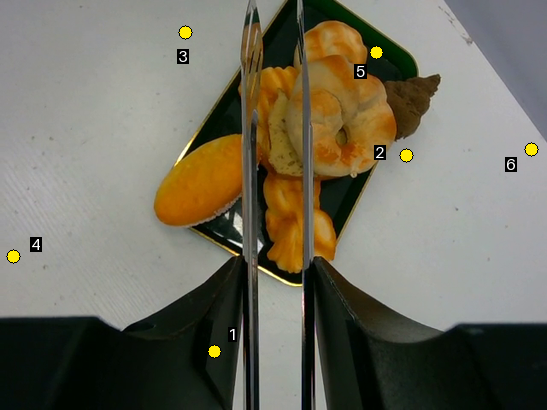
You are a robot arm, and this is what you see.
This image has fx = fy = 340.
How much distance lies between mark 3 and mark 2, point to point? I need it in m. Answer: 0.294 metres
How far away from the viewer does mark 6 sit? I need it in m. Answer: 0.461 metres
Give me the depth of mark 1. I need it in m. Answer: 0.082 metres
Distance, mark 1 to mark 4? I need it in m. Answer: 0.316 metres
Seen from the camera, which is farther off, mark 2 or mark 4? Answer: mark 2
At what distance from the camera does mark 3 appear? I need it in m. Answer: 0.368 metres
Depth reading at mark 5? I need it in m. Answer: 0.417 metres
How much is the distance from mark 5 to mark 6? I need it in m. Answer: 0.258 metres
